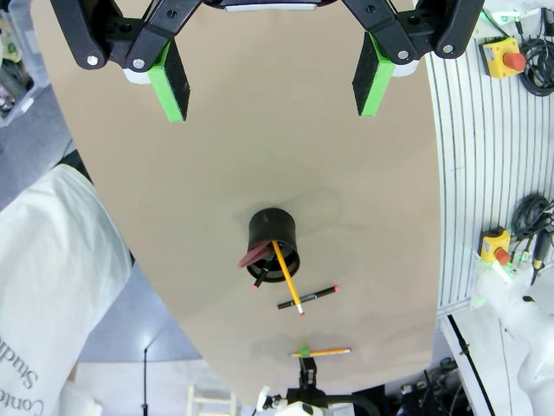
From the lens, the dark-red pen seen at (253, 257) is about 45.9 centimetres away.
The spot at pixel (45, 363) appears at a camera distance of 38.3 centimetres.
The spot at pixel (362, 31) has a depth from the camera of 40.8 centimetres.
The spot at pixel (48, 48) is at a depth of 39.0 centimetres.
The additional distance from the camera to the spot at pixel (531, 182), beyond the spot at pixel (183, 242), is 10.4 centimetres.
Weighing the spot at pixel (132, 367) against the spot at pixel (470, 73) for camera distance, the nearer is the spot at pixel (470, 73).
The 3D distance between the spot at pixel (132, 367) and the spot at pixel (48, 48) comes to 274.0 centimetres.
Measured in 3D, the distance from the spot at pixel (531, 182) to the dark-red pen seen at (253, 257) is 78.2 centimetres.
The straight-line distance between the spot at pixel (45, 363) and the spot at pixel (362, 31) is 74.5 centimetres.
